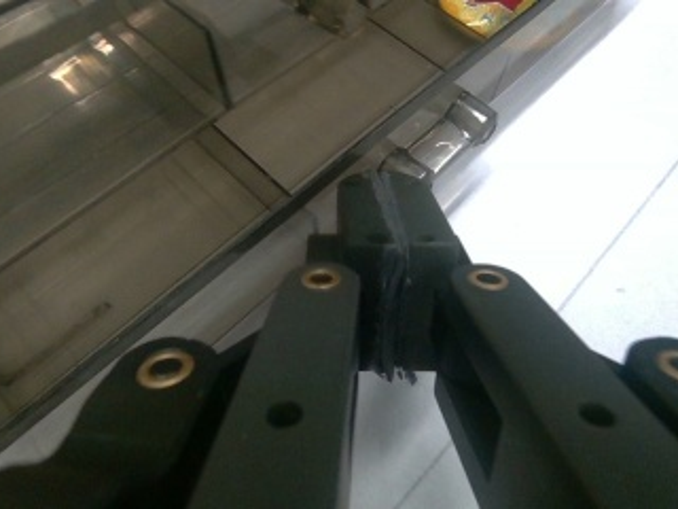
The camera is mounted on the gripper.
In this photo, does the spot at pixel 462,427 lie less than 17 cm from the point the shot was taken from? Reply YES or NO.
YES.

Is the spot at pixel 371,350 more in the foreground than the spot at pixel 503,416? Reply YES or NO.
NO.

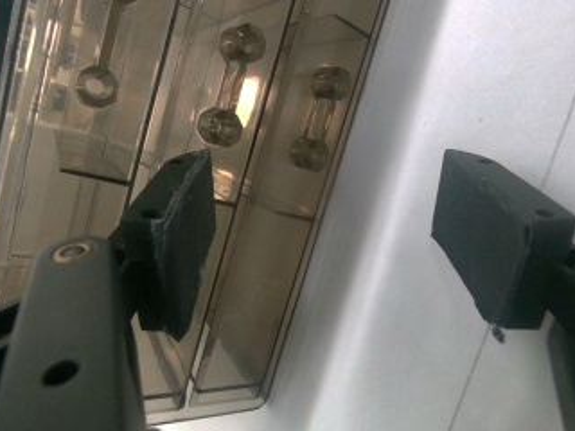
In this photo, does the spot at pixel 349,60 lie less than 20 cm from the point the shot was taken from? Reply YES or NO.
YES.

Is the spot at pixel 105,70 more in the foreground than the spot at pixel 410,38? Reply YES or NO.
YES.

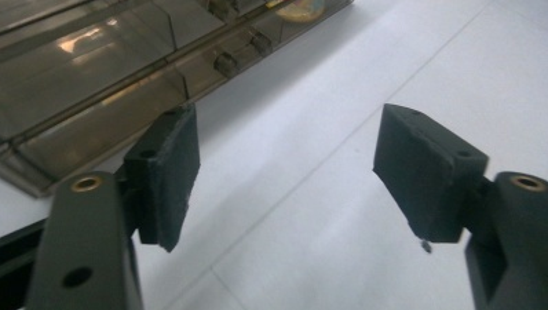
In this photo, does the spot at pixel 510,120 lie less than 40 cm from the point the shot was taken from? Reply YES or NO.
YES.

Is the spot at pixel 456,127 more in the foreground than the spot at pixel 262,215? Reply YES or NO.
NO.

